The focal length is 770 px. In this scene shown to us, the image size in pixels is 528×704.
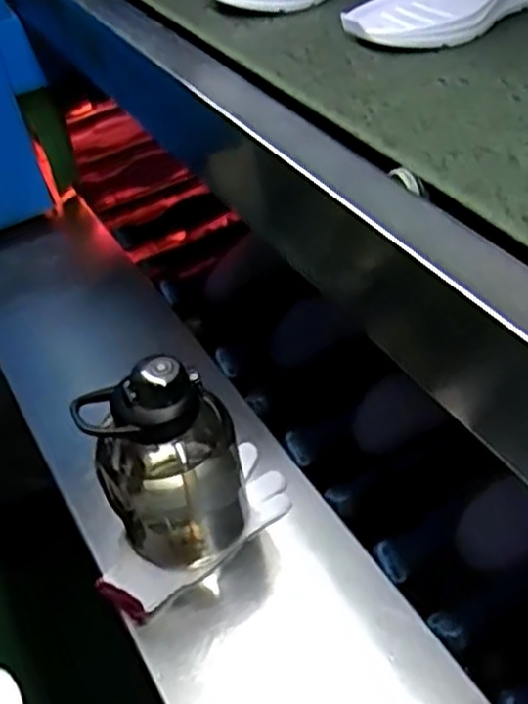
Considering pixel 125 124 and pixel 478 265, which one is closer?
pixel 478 265

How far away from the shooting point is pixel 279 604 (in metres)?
0.73

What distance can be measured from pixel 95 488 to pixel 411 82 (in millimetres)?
496

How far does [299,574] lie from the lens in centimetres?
74.6

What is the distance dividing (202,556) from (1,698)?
1.571ft

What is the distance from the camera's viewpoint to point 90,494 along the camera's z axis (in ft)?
2.64

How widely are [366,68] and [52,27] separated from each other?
508 mm

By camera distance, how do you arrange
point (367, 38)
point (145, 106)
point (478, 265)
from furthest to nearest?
point (145, 106) → point (367, 38) → point (478, 265)

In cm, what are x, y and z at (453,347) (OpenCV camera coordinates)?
(20.1, -0.4, 81.7)

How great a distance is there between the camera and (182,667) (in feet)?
2.34

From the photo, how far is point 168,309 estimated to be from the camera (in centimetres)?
105.7

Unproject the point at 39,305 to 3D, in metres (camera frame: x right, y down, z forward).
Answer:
(-0.299, -0.061, 1.041)

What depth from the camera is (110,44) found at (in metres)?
0.94

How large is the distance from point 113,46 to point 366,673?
0.75 meters

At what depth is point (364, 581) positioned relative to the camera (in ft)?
2.39

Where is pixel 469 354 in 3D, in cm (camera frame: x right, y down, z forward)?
(21.8, 0.3, 81.5)

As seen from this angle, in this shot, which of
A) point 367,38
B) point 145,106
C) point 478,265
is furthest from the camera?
point 145,106

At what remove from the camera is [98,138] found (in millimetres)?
1406

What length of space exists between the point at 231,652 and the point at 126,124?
980mm

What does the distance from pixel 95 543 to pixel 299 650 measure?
0.762 ft

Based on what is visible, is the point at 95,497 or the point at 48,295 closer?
the point at 95,497

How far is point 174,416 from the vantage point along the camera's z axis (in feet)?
2.13

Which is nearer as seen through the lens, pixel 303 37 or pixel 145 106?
pixel 303 37
